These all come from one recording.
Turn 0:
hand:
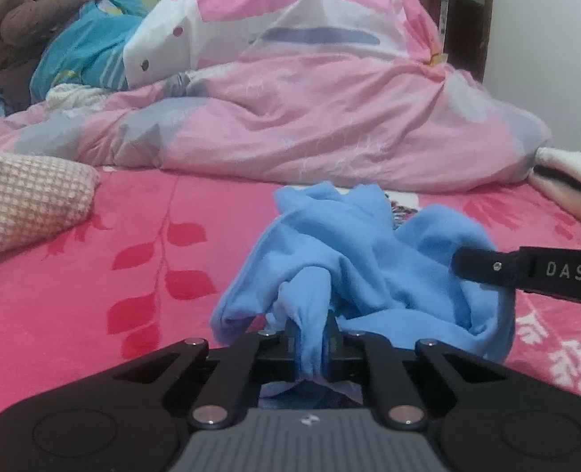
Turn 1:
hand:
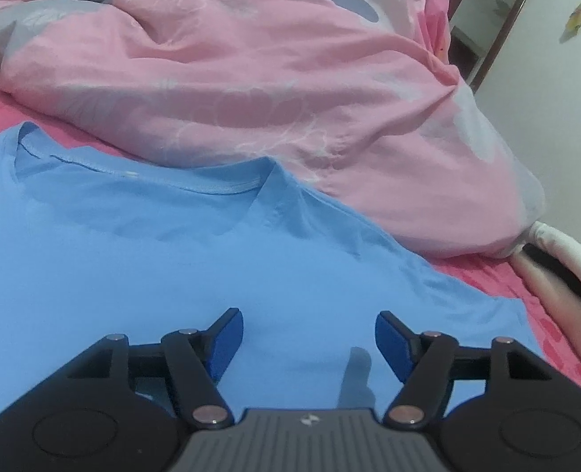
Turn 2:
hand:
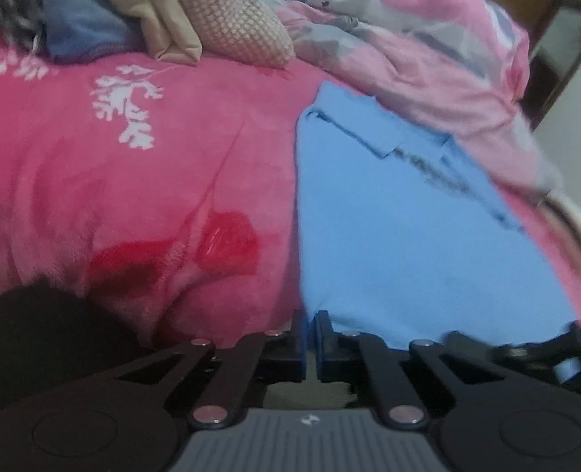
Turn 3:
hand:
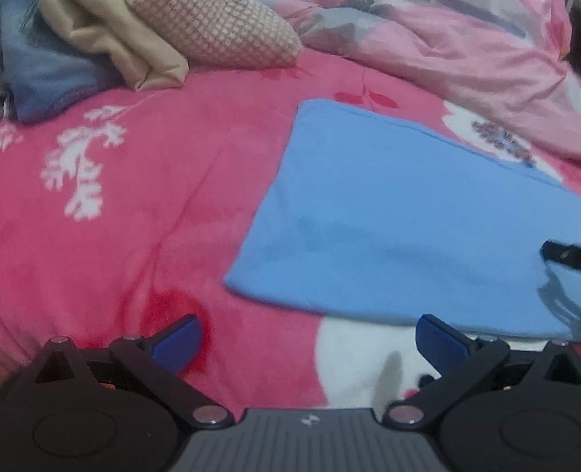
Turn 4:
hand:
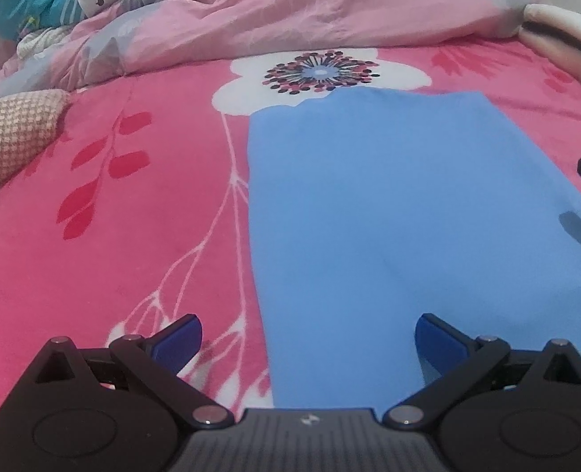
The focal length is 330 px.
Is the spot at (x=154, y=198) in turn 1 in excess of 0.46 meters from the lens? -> No
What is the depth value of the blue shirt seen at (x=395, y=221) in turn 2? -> 0.309 meters
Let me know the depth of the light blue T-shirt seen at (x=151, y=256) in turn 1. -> 0.153 meters
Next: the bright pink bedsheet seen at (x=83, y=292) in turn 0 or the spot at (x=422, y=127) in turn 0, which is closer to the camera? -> The bright pink bedsheet seen at (x=83, y=292) in turn 0
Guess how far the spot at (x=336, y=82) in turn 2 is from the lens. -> 0.643 meters
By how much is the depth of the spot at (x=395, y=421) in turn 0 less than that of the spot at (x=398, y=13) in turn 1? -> 0.335 meters
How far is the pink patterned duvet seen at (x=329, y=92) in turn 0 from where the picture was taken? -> 0.517 meters
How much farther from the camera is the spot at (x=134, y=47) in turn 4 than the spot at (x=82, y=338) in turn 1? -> 0.323 meters
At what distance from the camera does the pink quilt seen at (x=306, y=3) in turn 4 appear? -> 0.392 meters
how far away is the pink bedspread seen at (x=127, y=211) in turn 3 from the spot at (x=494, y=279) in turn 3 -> 0.261 meters
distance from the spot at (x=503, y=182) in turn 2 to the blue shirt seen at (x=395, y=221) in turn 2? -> 0.584 meters
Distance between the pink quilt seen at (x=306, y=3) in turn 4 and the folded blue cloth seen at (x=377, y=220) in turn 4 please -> 0.384 meters
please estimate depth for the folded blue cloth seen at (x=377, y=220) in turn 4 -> 0.189 meters
